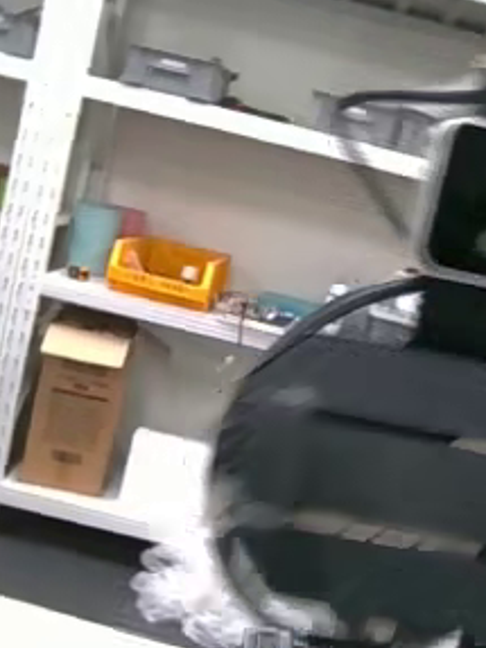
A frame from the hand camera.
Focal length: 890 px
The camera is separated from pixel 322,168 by 2851 mm.
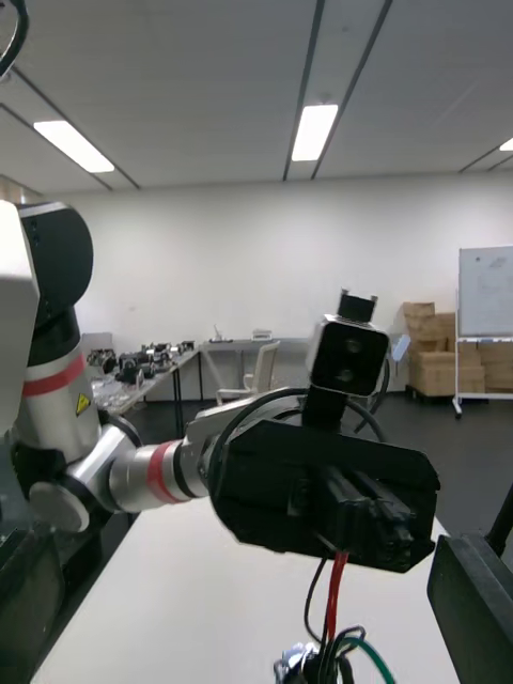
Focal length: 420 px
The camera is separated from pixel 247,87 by 2946 mm.
